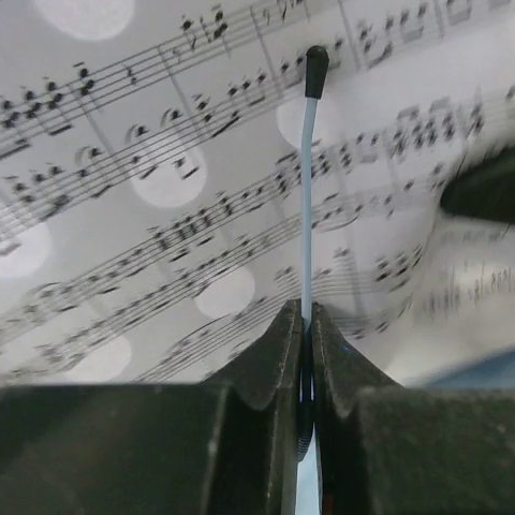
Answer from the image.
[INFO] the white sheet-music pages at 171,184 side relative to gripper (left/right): left
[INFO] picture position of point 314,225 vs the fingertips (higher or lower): higher
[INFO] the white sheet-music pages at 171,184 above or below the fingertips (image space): above
